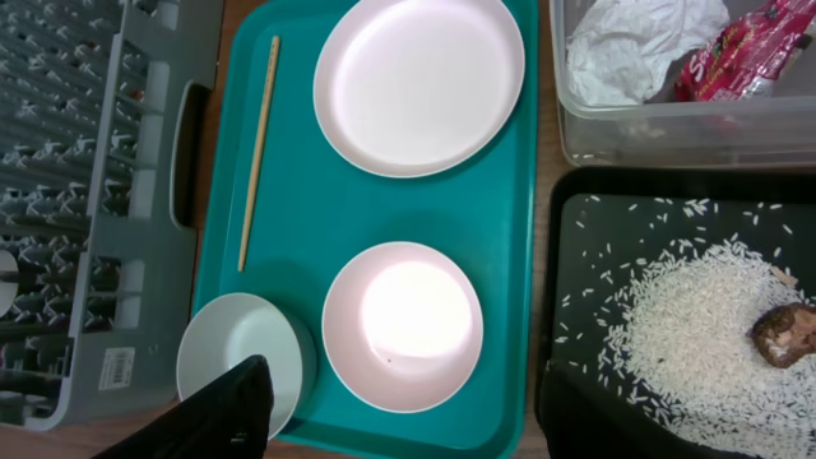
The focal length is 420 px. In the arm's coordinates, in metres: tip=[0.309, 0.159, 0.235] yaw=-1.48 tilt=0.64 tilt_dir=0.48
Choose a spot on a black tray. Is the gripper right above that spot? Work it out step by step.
Black tray: at (596, 427)
Where the gripper would land: (488, 319)
Offset right in the image: about 0.039 m
Offset up in the image: about -0.003 m
Image right, in the arm's axes = (cos(yaw), sin(yaw)) = (cos(-1.48), sin(-1.48)) = (0.091, -0.996)
Image up, in the arm's axes = (-sin(yaw), cos(yaw)) = (0.996, 0.091)
Move = offset right * image right + offset up * image up = 0.039 * (0.091, -0.996) + (-0.003) * (0.996, 0.091) = (0.001, -0.039) m
Goal = tip + move = (0.309, 0.159) + (0.001, -0.039) = (0.310, 0.120) m
Length of the move = sqrt(0.001^2 + (-0.039)^2) = 0.039 m
Lined up (within 0.02 m)? 0.039 >= 0.02, so no
